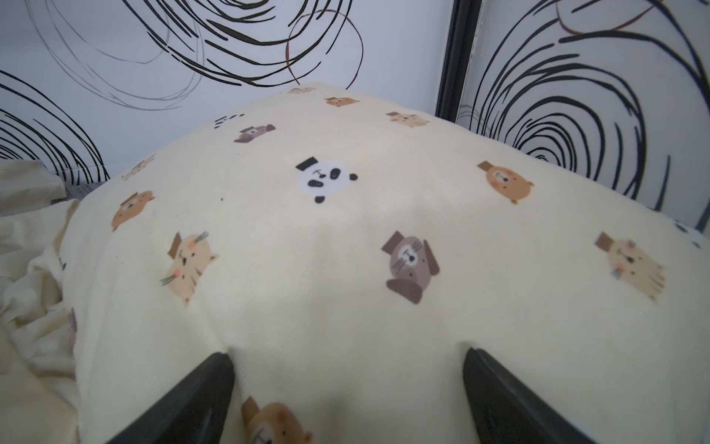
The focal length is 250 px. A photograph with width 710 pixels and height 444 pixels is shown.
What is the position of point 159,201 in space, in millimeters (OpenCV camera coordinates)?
(-120, -12, 156)

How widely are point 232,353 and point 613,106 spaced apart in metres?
0.343

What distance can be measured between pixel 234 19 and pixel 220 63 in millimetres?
58

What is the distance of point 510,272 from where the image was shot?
4.44 inches

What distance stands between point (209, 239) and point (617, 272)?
191 millimetres

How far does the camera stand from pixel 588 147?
0.249 m

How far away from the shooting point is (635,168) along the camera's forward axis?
0.707ft

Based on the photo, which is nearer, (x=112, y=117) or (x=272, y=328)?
(x=272, y=328)

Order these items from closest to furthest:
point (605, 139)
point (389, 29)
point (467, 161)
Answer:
1. point (467, 161)
2. point (605, 139)
3. point (389, 29)

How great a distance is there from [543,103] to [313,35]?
1.052 ft

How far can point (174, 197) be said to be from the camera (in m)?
0.155

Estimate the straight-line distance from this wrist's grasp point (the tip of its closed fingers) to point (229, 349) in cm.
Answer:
4.7

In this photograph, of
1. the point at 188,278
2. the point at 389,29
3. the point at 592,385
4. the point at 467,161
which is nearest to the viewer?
the point at 592,385

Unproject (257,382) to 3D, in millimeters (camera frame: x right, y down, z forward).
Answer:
(-34, 55, 91)

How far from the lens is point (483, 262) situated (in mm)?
116

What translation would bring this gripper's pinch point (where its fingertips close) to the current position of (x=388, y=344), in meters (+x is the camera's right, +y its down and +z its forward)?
(0.014, -0.006, 0.002)

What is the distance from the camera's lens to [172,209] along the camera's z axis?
0.487ft

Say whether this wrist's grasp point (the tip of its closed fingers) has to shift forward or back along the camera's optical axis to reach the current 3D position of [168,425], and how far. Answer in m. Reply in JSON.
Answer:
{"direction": "back", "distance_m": 0.032}

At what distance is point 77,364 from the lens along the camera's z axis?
0.128 meters

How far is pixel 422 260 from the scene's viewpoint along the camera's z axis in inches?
4.57

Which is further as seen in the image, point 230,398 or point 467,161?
point 467,161

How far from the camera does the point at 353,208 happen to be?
12.8 centimetres

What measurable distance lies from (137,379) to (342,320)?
0.281ft

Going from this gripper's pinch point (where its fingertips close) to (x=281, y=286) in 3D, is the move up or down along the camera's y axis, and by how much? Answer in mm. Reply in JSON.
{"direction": "up", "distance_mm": 25}

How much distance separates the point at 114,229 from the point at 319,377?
6.33 inches

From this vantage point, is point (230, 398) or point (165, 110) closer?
point (230, 398)

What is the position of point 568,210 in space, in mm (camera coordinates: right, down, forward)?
(117, -5, 132)
